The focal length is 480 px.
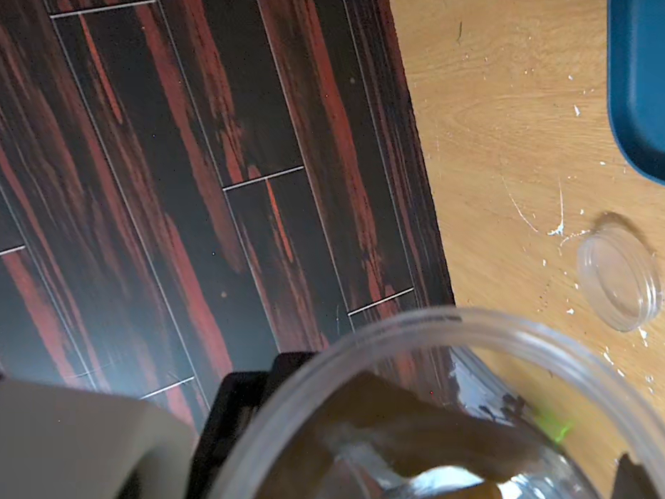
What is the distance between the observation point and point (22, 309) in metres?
0.714

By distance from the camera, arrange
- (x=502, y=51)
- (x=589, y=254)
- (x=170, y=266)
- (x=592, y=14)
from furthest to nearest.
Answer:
(x=170, y=266) → (x=502, y=51) → (x=589, y=254) → (x=592, y=14)

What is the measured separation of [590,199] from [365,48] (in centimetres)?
47.1

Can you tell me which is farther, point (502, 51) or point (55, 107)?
point (55, 107)

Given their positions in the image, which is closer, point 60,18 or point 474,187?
point 474,187

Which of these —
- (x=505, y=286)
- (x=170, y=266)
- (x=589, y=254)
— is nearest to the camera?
(x=589, y=254)

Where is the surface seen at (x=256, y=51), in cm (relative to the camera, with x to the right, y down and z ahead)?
(-9.5, -24.9, 67.2)

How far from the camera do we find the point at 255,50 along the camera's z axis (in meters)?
0.671

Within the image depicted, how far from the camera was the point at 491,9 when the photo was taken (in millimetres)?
357

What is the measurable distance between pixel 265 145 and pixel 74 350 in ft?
1.153

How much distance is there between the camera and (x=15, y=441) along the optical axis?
0.076 metres

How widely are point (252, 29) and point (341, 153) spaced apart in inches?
7.50

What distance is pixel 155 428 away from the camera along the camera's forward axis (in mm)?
89

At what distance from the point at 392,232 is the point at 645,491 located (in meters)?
0.692

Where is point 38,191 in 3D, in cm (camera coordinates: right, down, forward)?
(-34.3, -6.9, 68.3)

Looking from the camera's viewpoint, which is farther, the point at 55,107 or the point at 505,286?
the point at 55,107

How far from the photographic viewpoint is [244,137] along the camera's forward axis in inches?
27.43

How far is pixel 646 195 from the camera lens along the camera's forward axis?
0.807ft

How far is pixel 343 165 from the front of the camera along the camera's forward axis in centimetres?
72.3

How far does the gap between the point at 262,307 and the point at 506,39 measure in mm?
525

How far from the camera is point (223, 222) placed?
0.721 m

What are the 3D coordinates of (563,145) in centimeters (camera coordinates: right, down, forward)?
(16.6, -7.0, 31.3)

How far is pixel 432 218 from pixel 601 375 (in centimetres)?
69.6
